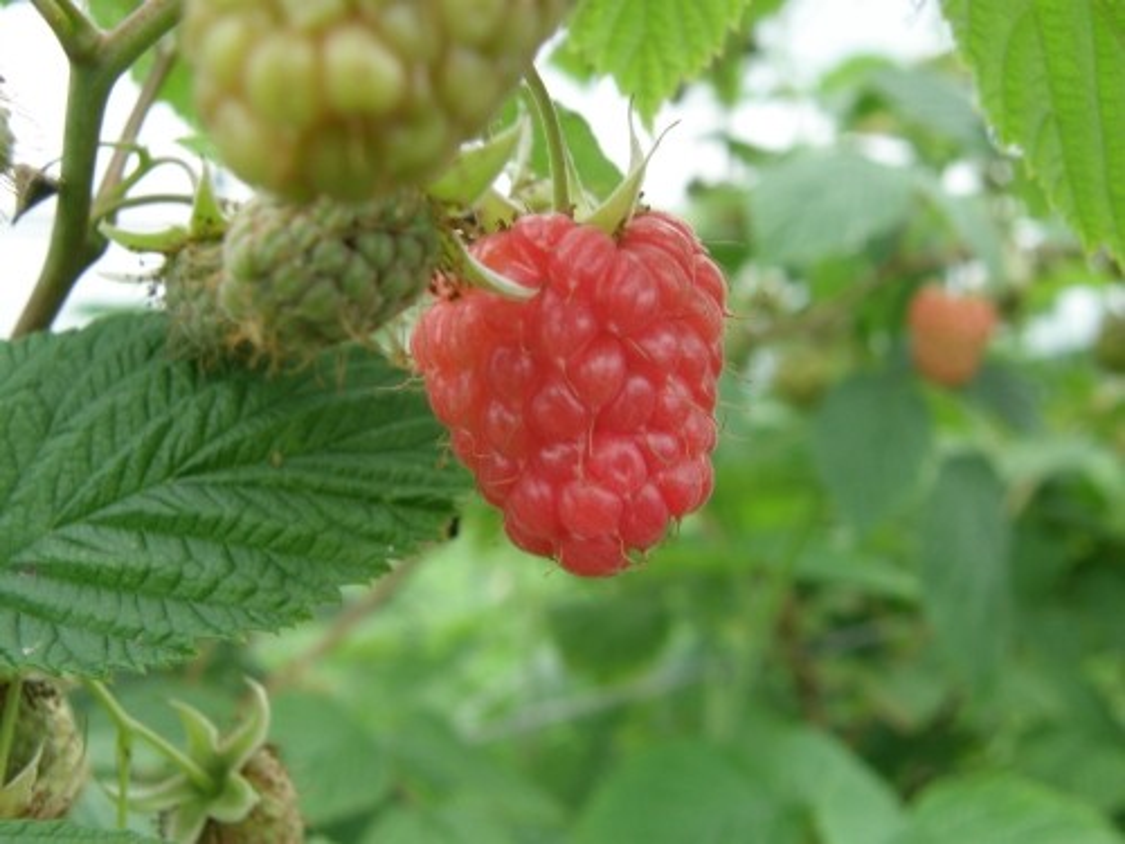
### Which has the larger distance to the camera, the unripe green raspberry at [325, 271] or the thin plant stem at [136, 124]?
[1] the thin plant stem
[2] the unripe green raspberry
[1]

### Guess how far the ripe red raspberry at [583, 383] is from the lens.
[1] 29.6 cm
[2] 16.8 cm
[2]

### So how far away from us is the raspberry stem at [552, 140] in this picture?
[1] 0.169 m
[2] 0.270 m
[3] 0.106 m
[1]

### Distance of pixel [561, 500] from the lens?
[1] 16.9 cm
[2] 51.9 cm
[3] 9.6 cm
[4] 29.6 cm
[1]

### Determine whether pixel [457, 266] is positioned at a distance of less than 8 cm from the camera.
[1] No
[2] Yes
[1]

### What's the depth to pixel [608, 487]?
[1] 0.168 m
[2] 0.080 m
[1]

